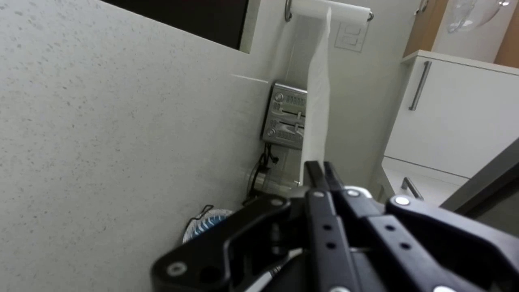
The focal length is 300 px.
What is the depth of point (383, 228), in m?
0.097
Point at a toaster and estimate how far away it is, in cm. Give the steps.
Location: (284, 115)
Edges: (280, 145), (292, 87)
Size in the image = √((292 - 280)² + (145 - 87)²) = 59 px
True size ≈ 23.9 cm
Depth = focal length · true size / size in the image = 300 · 23.9 / 59 = 121.5 cm
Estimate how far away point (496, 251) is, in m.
0.093
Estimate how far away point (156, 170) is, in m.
0.535
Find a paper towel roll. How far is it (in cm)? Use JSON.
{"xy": [344, 12], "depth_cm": 105.2}
